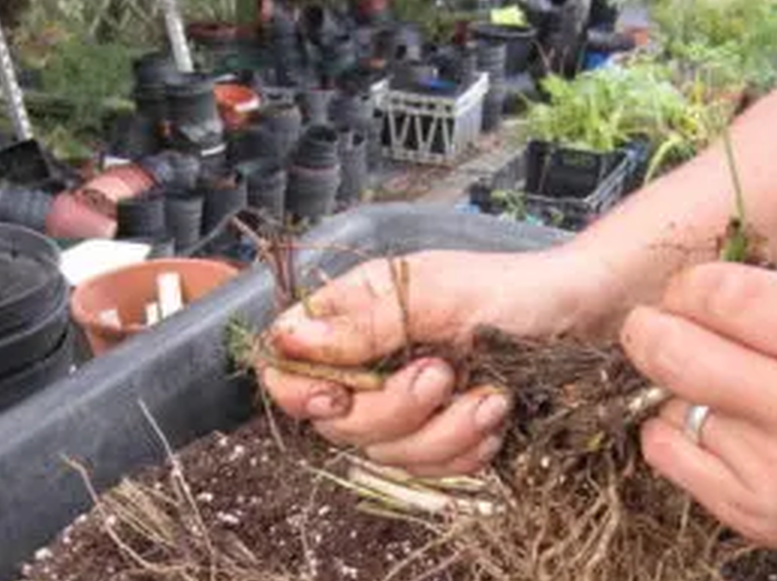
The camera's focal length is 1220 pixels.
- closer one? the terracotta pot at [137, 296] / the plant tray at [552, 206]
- The terracotta pot.
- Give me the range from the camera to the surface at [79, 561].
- 1.16 meters.
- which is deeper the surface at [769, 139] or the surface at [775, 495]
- The surface at [769, 139].
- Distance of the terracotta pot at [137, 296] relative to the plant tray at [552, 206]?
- 1.09 meters.
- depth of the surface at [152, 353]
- 1.26 meters.
